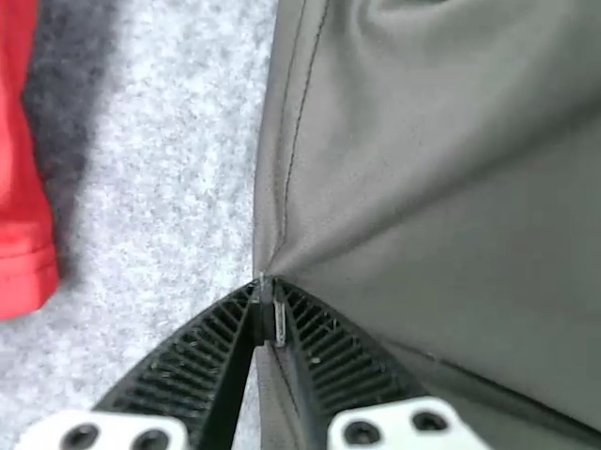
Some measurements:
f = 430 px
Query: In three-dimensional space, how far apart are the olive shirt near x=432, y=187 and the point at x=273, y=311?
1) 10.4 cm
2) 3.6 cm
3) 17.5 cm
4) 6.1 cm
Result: 4
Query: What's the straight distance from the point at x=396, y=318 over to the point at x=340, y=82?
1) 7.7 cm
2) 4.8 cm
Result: 1
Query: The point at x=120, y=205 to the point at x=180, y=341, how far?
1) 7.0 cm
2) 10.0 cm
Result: 1
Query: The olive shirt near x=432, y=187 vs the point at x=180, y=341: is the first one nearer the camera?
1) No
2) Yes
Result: 1
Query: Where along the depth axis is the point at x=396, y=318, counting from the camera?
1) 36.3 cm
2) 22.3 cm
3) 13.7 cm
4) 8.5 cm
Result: 3
